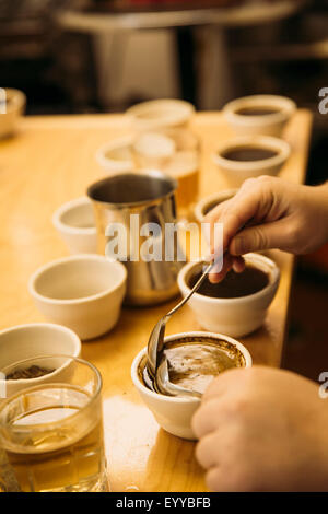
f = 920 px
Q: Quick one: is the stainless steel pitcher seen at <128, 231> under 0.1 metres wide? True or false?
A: True
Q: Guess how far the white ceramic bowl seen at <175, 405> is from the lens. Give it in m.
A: 0.709 metres
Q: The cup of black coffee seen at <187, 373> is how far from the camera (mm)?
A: 750 millimetres
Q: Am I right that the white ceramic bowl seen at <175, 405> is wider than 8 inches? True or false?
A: False
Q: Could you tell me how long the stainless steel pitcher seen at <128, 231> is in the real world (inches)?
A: 5.2 inches
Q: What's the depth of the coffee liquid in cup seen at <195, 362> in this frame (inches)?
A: 30.0 inches
